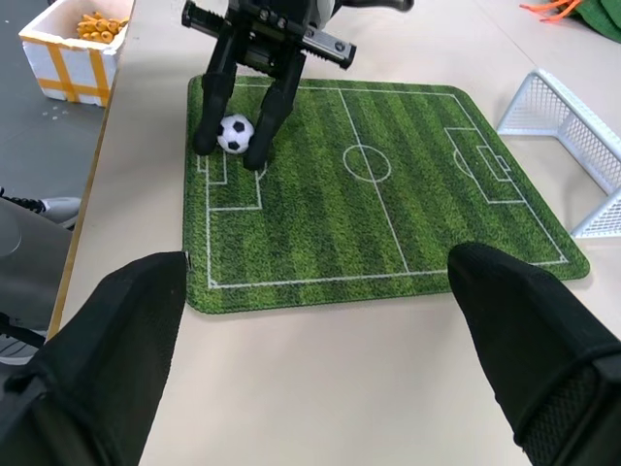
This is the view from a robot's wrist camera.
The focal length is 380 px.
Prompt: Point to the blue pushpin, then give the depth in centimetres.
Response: No blue pushpin visible.

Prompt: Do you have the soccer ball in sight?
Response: Yes.

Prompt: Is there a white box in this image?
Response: Yes.

